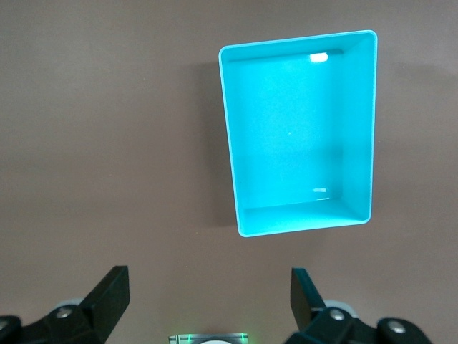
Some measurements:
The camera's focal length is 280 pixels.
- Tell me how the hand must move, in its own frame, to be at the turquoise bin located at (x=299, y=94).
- Right: 146 mm / up: 166 mm / forward: 387 mm
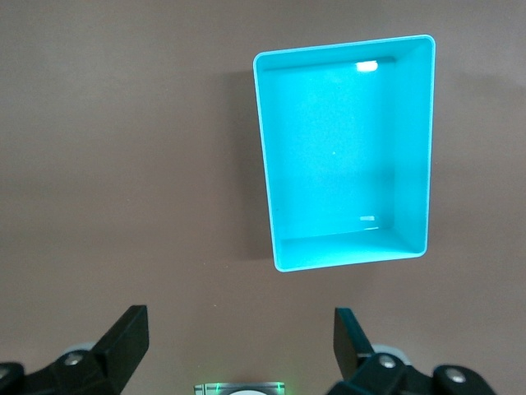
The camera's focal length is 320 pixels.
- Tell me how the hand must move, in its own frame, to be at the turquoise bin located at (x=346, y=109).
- Right: 150 mm / up: 166 mm / forward: 387 mm
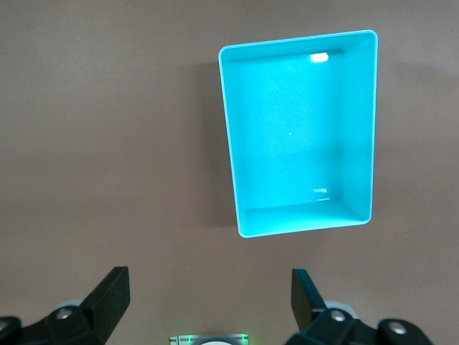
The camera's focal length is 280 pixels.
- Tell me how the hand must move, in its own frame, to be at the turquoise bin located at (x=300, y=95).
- Right: 146 mm / up: 166 mm / forward: 386 mm
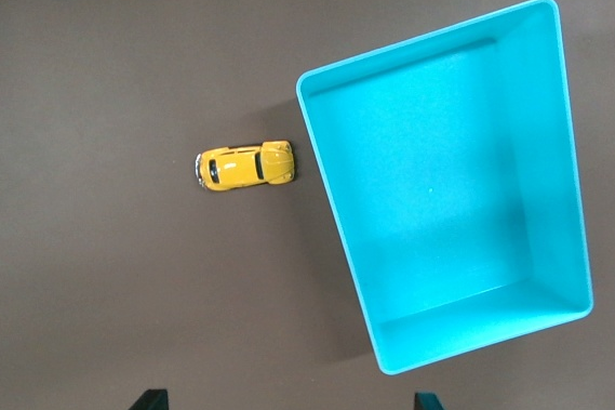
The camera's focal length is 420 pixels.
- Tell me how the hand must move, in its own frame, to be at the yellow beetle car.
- Left: 89 mm / up: 114 mm / forward: 304 mm
